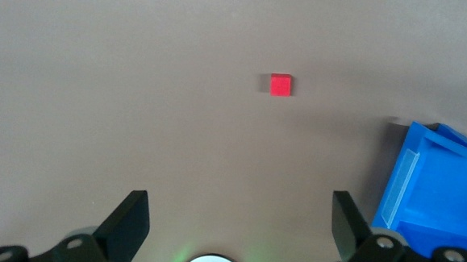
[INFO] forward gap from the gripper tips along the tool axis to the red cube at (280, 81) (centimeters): 40.5
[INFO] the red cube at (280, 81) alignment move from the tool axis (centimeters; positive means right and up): 4.5, 4.8
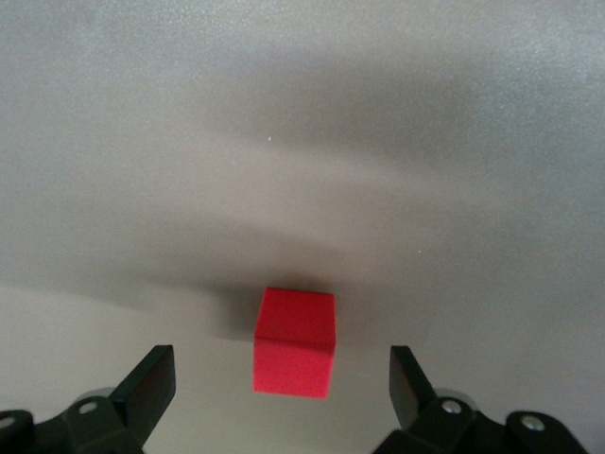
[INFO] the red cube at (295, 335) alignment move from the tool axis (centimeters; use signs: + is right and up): 0.6, 2.2
